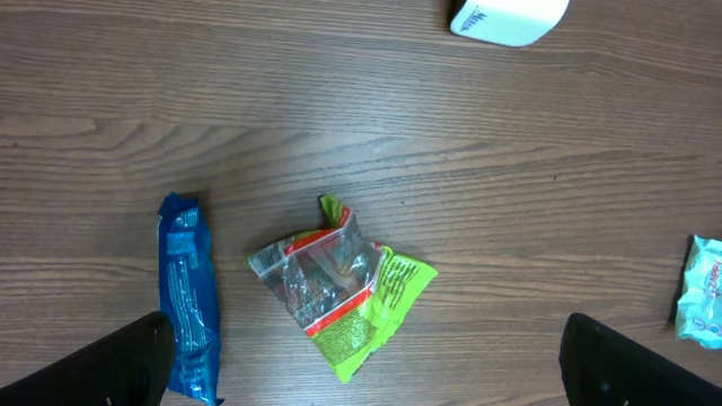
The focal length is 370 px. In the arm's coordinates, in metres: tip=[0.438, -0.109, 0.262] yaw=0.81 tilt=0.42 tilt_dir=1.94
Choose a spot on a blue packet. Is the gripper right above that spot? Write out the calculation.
Blue packet: at (186, 276)
Going straight down, the gripper lands at: (309, 216)
Error right in the picture ≈ -0.104 m
Error up in the picture ≈ -0.045 m
Picture right, in the arm's axes = (cos(yaw), sin(yaw)) = (cos(0.81), sin(0.81)) = (0.689, 0.724)
Picture up, in the arm's axes = (-sin(yaw), cos(yaw)) = (-0.724, 0.689)
Move = error right × picture right + error up × picture up = -0.104 × (0.689, 0.724) + (-0.045) × (-0.724, 0.689) = (-0.039, -0.106) m
Goal = tip + move = (0.438, -0.109) + (-0.039, -0.106) = (0.399, -0.215) m
Distance to move = √((-0.039)² + (-0.106)²) = 0.113 m
Lined up (within 0.02 m)? 0.113 ≥ 0.02, so no
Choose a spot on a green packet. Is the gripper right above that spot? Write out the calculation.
Green packet: at (346, 285)
Going straight down, the gripper lands at: (309, 216)
Error right in the picture ≈ 0.031 m
Error up in the picture ≈ -0.057 m
Picture right, in the arm's axes = (cos(yaw), sin(yaw)) = (cos(0.81), sin(0.81)) = (0.689, 0.724)
Picture up, in the arm's axes = (-sin(yaw), cos(yaw)) = (-0.724, 0.689)
Move = error right × picture right + error up × picture up = 0.031 × (0.689, 0.724) + (-0.057) × (-0.724, 0.689) = (0.063, -0.017) m
Goal = tip + move = (0.438, -0.109) + (0.063, -0.017) = (0.501, -0.126) m
Distance to move = √(0.063² + (-0.017)²) = 0.065 m
Lined up (within 0.02 m)? 0.065 ≥ 0.02, so no
